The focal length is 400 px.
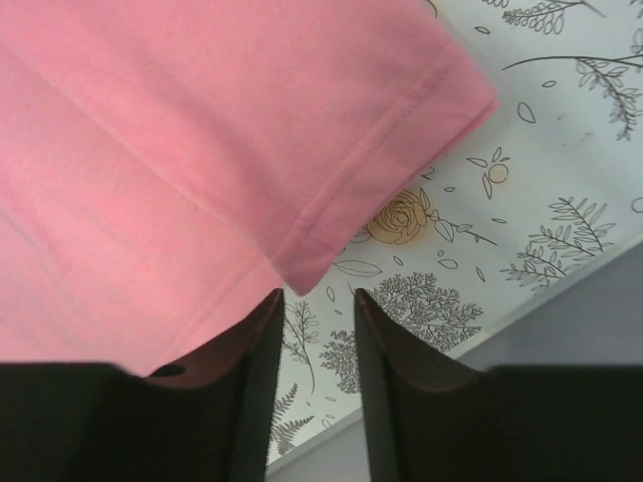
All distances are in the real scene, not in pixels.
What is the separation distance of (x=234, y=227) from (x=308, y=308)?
2.25 inches

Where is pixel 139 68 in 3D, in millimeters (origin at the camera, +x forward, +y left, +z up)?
(154, 72, 70)

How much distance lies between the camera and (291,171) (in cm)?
15.6

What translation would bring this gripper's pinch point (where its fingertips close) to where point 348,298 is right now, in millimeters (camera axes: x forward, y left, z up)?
(44, -14, -7)

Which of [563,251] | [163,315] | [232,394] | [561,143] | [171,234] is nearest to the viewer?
[232,394]

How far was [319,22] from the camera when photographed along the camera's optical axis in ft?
0.435

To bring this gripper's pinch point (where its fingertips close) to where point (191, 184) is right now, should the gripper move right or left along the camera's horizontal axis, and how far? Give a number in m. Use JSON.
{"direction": "left", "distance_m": 0.056}

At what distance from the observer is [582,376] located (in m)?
0.033

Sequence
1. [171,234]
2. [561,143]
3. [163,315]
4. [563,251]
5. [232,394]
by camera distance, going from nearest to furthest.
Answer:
1. [232,394]
2. [561,143]
3. [563,251]
4. [171,234]
5. [163,315]

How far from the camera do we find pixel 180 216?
184 millimetres

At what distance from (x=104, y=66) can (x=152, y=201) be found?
58mm

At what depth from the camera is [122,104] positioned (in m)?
0.162

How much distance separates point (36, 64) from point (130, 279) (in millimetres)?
105

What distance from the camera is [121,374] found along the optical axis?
1.36 inches

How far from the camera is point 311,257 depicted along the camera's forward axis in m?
0.162

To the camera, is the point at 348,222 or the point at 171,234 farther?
the point at 171,234

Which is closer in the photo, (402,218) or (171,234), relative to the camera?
(402,218)

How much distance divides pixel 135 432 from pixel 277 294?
10.0cm

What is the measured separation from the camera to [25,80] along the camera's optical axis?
0.164 metres

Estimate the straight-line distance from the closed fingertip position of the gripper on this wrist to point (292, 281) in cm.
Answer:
1.8

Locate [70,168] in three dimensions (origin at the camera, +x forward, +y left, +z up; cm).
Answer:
(18.1, 11.6, 3.6)

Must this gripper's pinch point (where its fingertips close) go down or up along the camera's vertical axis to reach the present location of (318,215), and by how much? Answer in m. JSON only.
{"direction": "up", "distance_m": 0.031}

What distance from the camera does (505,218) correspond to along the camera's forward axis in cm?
16.1

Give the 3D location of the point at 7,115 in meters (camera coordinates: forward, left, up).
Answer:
(0.173, 0.139, 0.057)

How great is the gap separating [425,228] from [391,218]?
0.050 feet

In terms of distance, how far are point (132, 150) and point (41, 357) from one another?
0.174 metres
